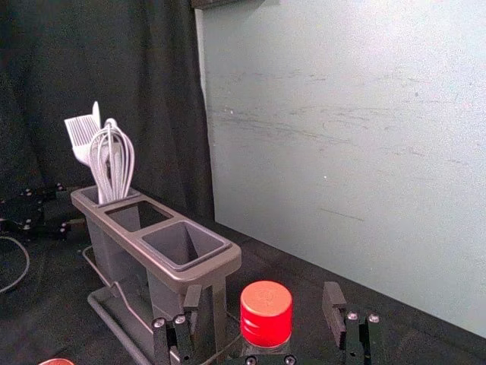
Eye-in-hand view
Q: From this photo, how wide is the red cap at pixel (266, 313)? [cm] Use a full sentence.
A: The red cap at pixel (266, 313) is roughly 3 centimetres across.
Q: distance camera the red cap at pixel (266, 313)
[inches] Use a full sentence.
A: Along the camera's viewing axis, the red cap at pixel (266, 313) is 6 inches out.
